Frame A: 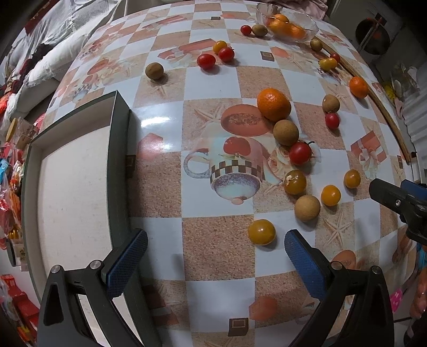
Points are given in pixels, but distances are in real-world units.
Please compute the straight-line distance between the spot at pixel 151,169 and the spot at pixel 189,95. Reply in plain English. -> The segment joining the spot at pixel 151,169 and the spot at pixel 189,95 has a length of 0.095 metres.
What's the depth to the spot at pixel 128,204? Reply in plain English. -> The z-distance from the camera to the spot at pixel 128,204 is 0.147 metres.
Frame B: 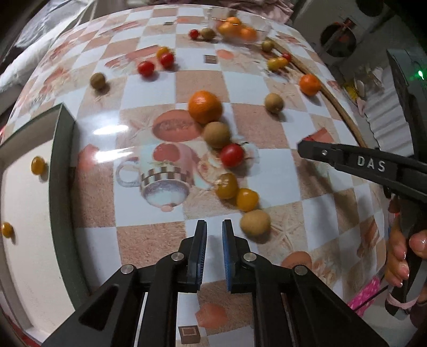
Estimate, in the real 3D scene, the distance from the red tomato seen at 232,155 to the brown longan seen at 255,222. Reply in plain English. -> Going straight from the red tomato seen at 232,155 to the brown longan seen at 255,222 covers 0.063 metres.
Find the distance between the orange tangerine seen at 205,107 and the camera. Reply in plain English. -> The distance from the camera to the orange tangerine seen at 205,107 is 0.140 metres.
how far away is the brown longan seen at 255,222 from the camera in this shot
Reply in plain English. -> The estimated depth of the brown longan seen at 255,222 from the camera is 0.137 metres.
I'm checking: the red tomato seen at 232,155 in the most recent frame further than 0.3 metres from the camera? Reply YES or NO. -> NO
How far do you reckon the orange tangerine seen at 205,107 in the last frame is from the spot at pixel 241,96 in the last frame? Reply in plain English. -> The segment joining the orange tangerine seen at 205,107 in the last frame and the spot at pixel 241,96 in the last frame has a length of 0.077 metres.
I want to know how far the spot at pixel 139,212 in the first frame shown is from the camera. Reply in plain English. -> The camera is separated from the spot at pixel 139,212 in the first frame shown by 0.146 metres.
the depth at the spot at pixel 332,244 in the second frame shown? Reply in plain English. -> The spot at pixel 332,244 in the second frame shown has a depth from the camera of 0.168 metres.
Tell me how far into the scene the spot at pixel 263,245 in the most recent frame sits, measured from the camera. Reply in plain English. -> The camera's distance to the spot at pixel 263,245 in the most recent frame comes out to 0.151 metres.
